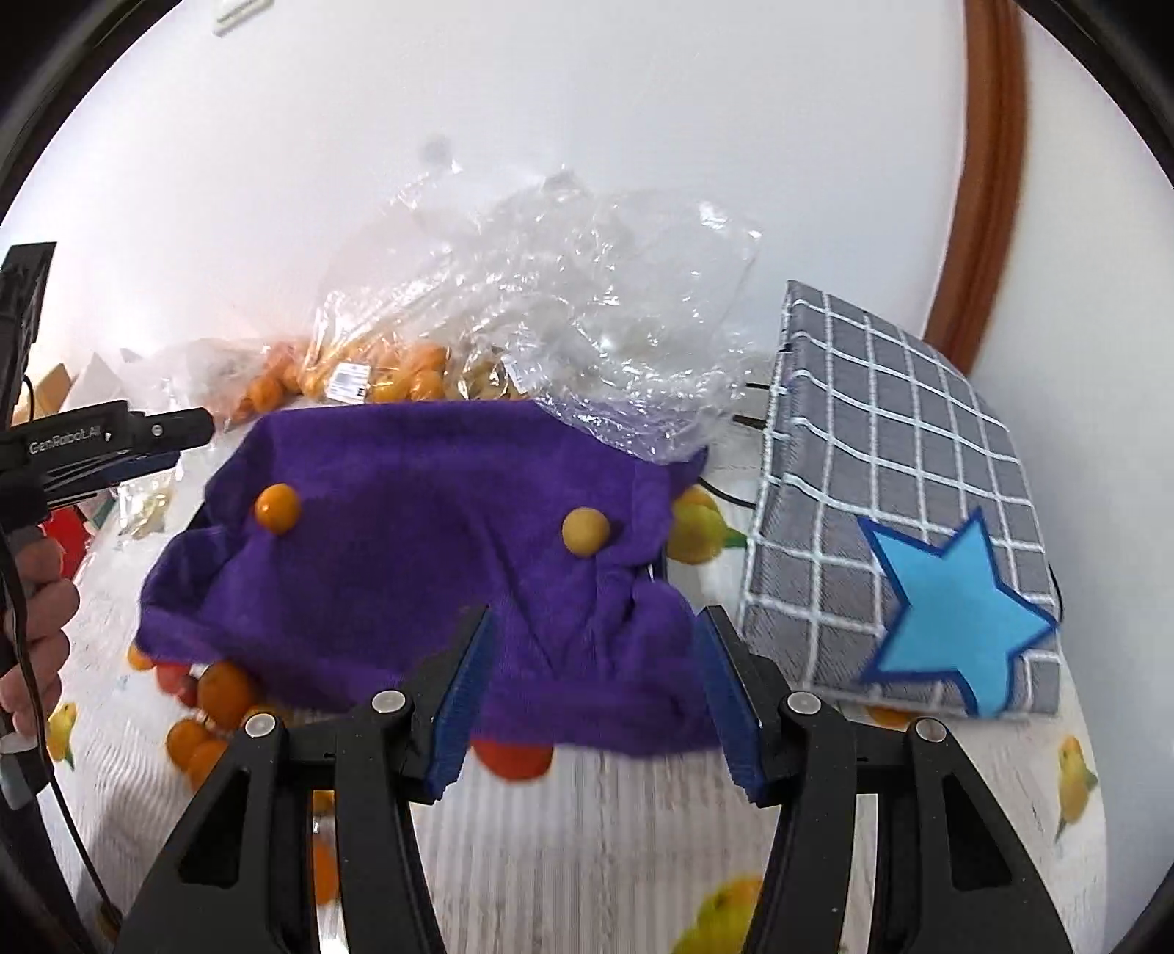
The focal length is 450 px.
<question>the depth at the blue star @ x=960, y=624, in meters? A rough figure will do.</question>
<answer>approx. 0.19 meters</answer>
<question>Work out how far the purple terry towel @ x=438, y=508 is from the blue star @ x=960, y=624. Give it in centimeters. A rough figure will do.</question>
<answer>approx. 34 centimeters</answer>
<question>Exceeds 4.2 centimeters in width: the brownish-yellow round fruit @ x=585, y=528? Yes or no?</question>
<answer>no</answer>
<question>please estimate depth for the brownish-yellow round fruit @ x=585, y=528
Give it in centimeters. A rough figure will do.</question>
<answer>approx. 25 centimeters</answer>
